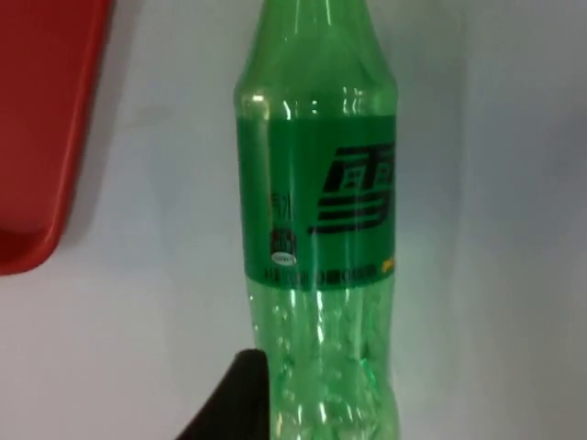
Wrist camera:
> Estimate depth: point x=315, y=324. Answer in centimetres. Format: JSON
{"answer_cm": 20.7}
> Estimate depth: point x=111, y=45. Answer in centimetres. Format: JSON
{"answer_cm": 25.3}
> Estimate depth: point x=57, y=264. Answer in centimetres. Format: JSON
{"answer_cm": 28.1}
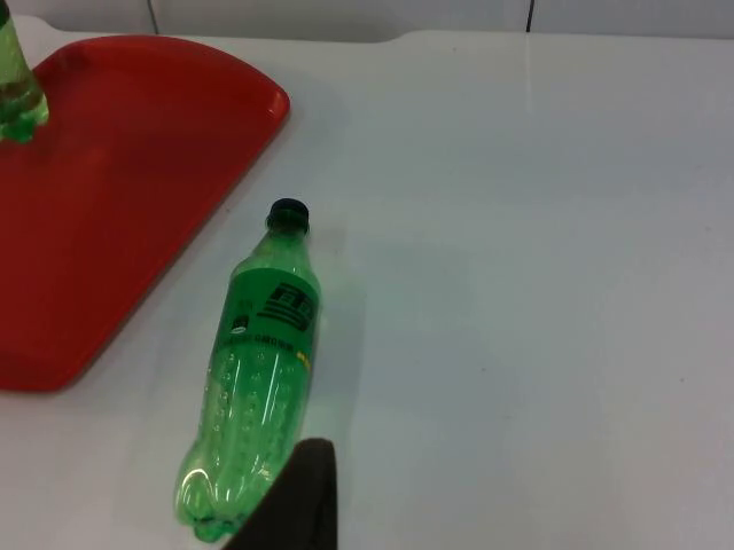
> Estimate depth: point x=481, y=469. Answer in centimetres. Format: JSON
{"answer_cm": 41.6}
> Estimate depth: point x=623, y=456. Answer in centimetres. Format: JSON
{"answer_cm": 41.9}
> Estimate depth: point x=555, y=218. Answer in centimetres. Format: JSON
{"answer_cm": 54.8}
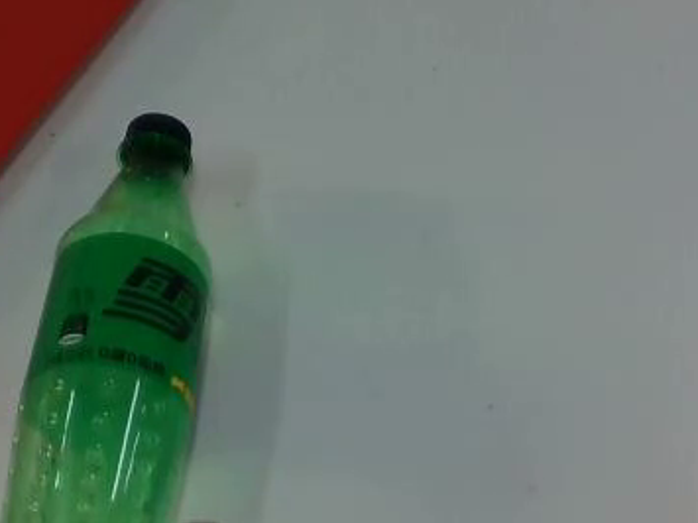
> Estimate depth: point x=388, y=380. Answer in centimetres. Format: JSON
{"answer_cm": 47.1}
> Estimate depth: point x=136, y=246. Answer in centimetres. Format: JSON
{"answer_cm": 43.8}
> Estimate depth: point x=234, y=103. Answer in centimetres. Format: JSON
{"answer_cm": 57.4}
